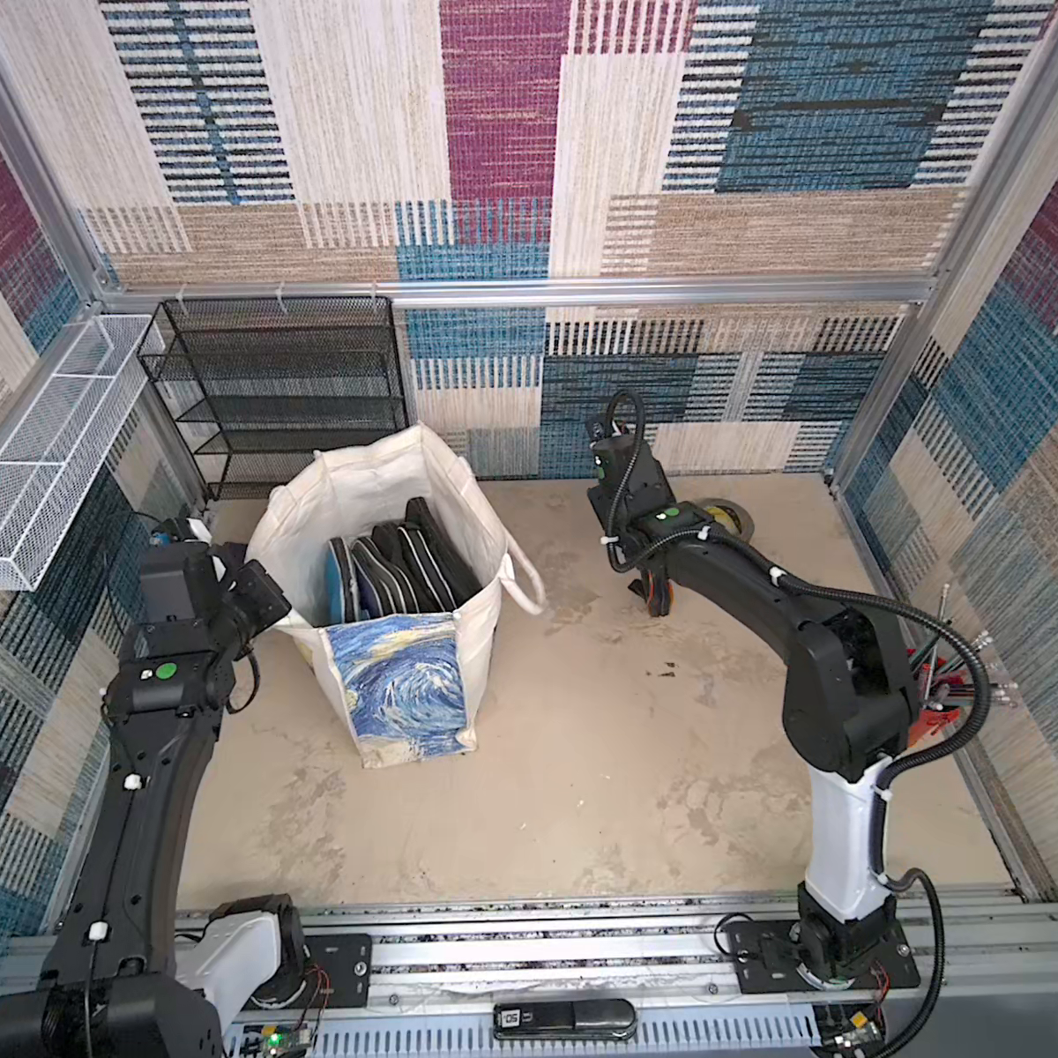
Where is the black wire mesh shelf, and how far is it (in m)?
(255, 385), 1.102 m
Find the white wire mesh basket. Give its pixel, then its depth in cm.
(6, 532), 71.7 cm
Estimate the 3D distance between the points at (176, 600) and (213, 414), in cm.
62.4
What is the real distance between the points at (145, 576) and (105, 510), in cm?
52.5
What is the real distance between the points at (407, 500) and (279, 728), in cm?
37.3
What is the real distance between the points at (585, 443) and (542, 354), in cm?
20.5
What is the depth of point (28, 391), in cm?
80.4
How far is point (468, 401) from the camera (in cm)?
113.8
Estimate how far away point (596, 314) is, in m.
1.01
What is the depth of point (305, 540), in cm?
90.2
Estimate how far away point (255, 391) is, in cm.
111.1
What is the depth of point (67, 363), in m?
0.84
